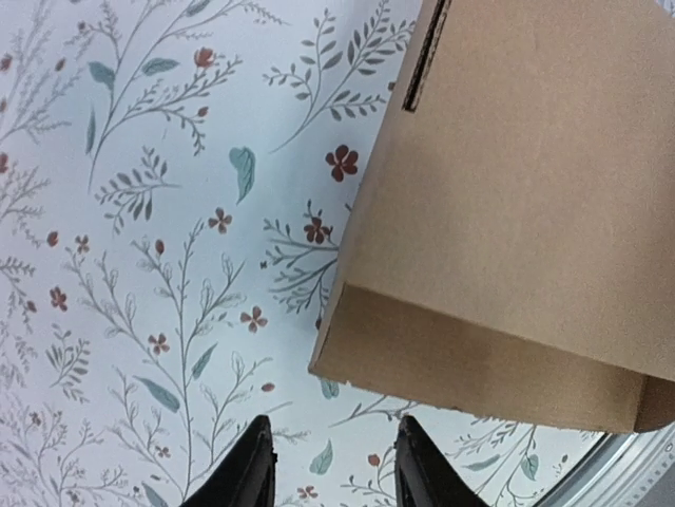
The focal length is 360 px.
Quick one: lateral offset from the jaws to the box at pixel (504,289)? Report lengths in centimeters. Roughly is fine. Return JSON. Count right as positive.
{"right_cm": 6}
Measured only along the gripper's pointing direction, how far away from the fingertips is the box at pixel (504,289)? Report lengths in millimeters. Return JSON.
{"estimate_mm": 41}
